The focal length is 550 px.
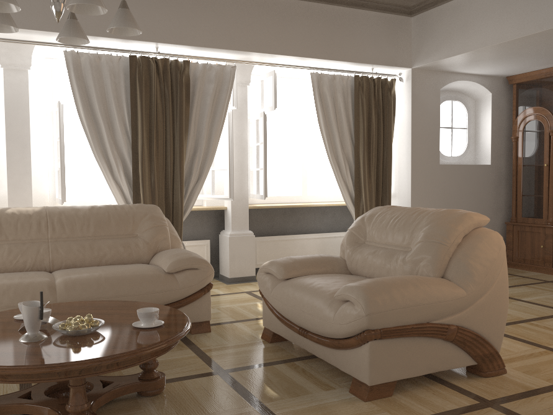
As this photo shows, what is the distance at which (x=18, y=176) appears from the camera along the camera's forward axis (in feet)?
16.1

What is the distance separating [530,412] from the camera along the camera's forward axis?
2.53 meters

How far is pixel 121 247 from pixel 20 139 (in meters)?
1.64

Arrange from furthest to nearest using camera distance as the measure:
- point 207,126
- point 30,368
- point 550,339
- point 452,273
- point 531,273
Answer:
point 531,273 > point 207,126 > point 550,339 > point 452,273 > point 30,368

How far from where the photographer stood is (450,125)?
6708 mm

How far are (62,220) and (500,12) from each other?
4.16 metres

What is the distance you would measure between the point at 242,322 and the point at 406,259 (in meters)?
1.55

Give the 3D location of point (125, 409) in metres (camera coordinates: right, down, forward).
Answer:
(-0.71, 0.96, 2.60)

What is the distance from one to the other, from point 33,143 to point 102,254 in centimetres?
188

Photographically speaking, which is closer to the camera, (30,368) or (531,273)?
(30,368)

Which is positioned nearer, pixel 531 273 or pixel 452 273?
pixel 452 273

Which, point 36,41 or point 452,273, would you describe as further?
point 36,41

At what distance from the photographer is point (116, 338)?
2403mm

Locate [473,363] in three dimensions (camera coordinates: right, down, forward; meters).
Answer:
(1.06, 0.83, 2.95)

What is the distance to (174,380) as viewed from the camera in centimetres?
298

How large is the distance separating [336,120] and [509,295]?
7.99 ft

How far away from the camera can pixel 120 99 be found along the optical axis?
16.1ft

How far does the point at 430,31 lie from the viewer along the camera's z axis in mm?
5813

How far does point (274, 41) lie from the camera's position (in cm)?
536

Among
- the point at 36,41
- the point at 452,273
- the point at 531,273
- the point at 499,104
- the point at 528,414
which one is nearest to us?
the point at 528,414

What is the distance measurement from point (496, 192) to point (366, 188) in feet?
6.26

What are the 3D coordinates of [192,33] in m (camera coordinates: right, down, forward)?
(-0.77, -1.57, 5.00)

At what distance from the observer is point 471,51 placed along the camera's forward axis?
5311 millimetres
